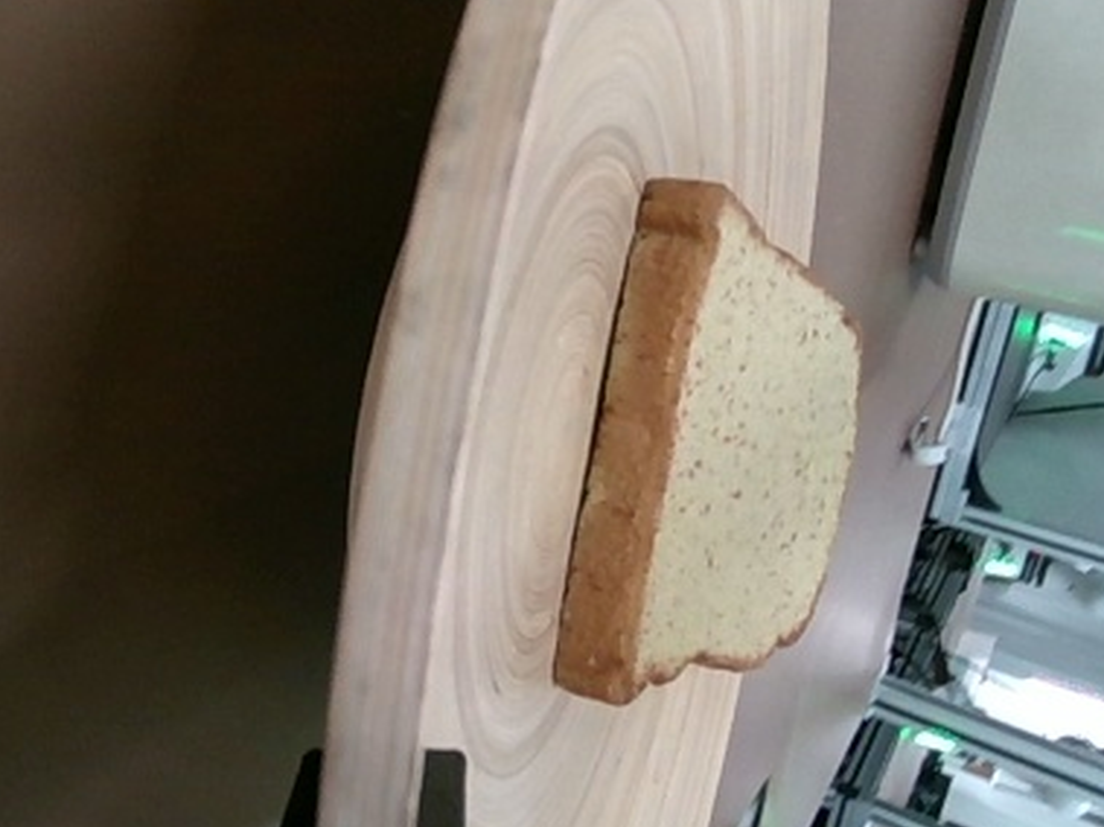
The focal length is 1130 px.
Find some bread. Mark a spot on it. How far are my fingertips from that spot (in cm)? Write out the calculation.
Where the fingertips would meet: pixel (381, 818), depth ~ 16.4 cm
Bread: pixel (723, 438), depth ~ 22.3 cm
Ahead = object depth - fingertip depth = 22.3 - 16.4 = 5.9 cm
Right of the fingertips ~ 6.4 cm
Down from the fingertips ~ -5.3 cm
Straight-line distance = sqrt(ahead**2 + right**2 + down**2) = sqrt(5.9**2 + 6.4**2 + (-5.3)**2) = 10.2 cm
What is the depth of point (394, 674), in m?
0.099
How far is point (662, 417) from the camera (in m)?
0.203
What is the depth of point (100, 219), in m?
0.145
